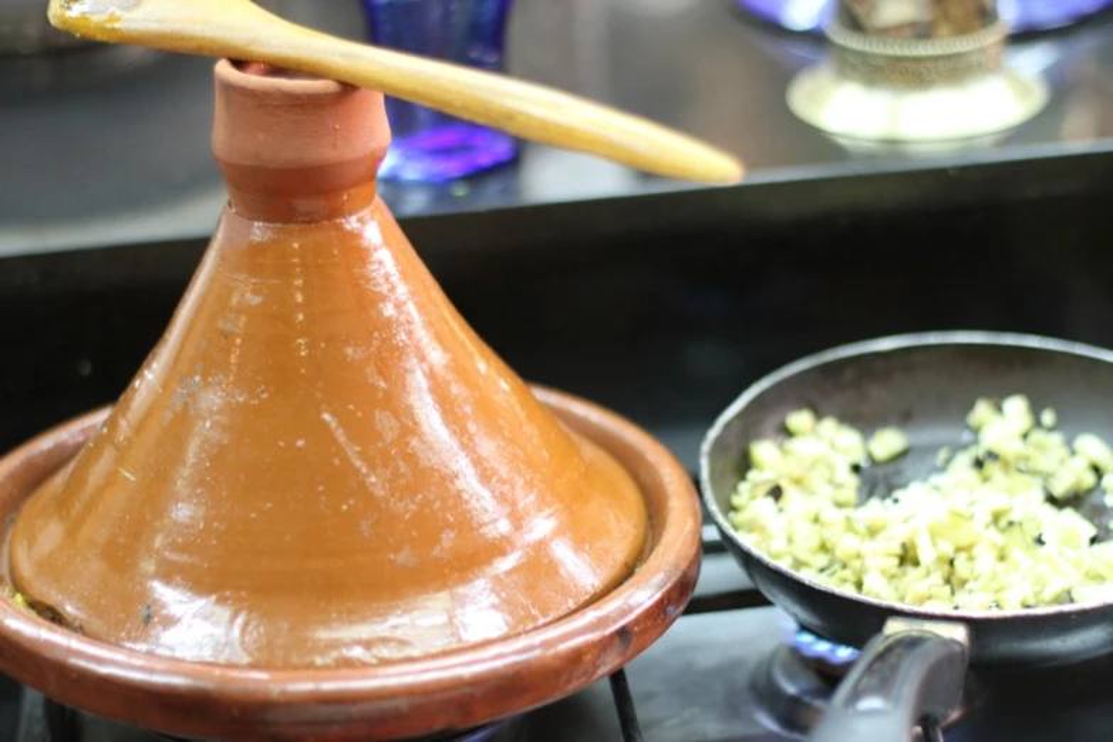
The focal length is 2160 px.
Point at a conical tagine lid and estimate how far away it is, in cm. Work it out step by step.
Position in the image: (321, 437)
Edge pixels: (232, 66), (373, 658)
Apparent size = √((373 − 232)² + (658 − 66)²) = 609 px
True size ≈ 22.1 cm
Distance = focal length × true size ÷ apparent size = 2160 × 22.1 ÷ 609 = 78.4 cm
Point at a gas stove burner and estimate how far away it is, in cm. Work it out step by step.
Position in the image: (812, 683)
Edge pixels: (755, 680), (974, 694)
Apparent size = √((974 − 755)² + (694 − 680)²) = 219 px
True size ≈ 9.8 cm
Distance = focal length × true size ÷ apparent size = 2160 × 9.8 ÷ 219 = 96.7 cm
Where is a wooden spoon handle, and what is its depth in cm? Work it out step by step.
Position in the image: (520, 107)
Edge pixels: (260, 51), (738, 171)
Apparent size = √((738 − 260)² + (171 − 51)²) = 493 px
True size ≈ 17.1 cm
Distance = focal length × true size ÷ apparent size = 2160 × 17.1 ÷ 493 = 74.9 cm
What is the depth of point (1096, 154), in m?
1.122
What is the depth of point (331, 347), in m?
0.784
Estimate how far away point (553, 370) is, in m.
1.208
